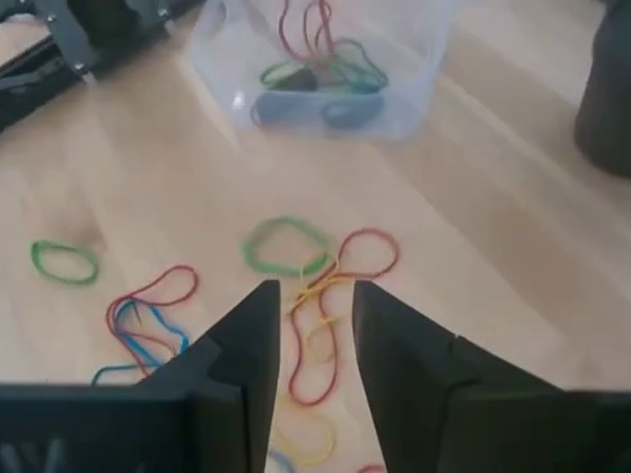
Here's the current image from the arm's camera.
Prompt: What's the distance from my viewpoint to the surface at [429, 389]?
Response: It's 6.8 cm away.

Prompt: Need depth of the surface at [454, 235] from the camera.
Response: It's 32.6 cm away.

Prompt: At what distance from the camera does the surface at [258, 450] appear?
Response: Somewhere near 7.1 cm.

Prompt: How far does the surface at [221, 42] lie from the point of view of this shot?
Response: Estimated at 44.7 cm.

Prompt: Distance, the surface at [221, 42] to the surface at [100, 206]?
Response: Roughly 21.7 cm in a straight line.

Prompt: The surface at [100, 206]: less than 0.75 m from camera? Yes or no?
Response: Yes

